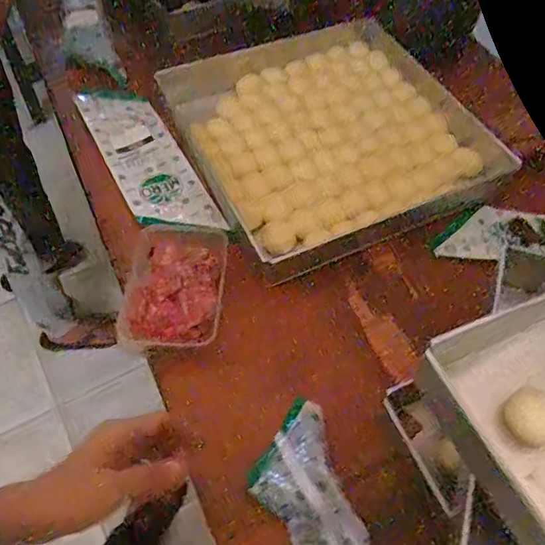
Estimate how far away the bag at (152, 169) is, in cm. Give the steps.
Opposite edges: (74, 96), (229, 230)
Actual size ≈ 31.9 cm
Size in pixels = √((229 - 74)² + (230 - 96)²) = 205 px
Focal length ≈ 520 px
Depth = focal length · actual size / size in pixels = 520 · 31.9 / 205 = 80.9 cm
